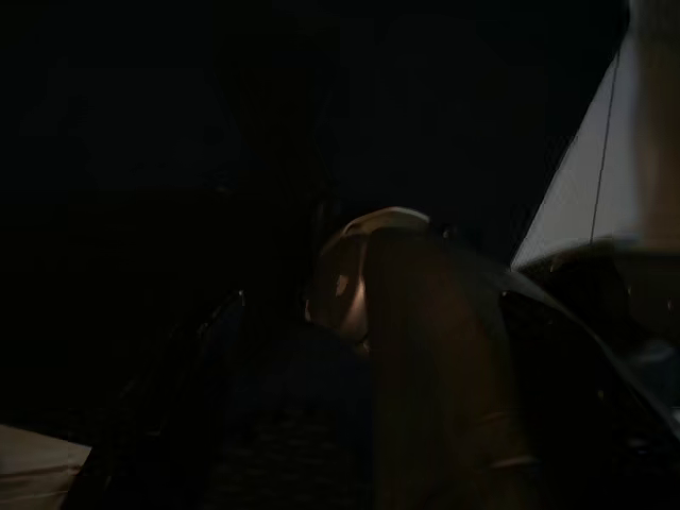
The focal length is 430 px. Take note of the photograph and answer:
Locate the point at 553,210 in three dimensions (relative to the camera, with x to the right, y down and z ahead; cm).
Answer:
(31.5, -7.1, 63.8)

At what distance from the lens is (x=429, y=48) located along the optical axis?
55.0cm

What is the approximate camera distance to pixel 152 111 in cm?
47.4

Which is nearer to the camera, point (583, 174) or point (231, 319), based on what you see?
point (231, 319)

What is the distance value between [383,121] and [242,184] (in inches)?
7.87

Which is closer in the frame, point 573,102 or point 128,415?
point 128,415

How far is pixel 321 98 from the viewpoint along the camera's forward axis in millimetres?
528

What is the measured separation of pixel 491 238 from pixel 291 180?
303 millimetres

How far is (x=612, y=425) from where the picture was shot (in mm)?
69

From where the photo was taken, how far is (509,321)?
0.326 ft

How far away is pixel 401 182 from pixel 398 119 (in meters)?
0.082

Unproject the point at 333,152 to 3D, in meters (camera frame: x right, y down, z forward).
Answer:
(-0.014, -0.134, 0.541)

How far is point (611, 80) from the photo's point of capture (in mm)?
630

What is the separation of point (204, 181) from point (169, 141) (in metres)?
0.058

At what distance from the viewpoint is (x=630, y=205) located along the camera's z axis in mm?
665

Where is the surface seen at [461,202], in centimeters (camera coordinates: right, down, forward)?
(16.6, -7.8, 60.1)

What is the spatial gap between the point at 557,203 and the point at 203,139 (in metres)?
0.510

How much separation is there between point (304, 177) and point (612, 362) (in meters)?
0.477

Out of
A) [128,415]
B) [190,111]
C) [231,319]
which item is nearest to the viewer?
[128,415]

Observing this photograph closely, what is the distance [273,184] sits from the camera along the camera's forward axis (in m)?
0.519

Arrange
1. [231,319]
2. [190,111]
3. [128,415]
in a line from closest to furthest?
[128,415], [231,319], [190,111]

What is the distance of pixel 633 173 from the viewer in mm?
660

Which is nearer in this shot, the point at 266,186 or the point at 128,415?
the point at 128,415
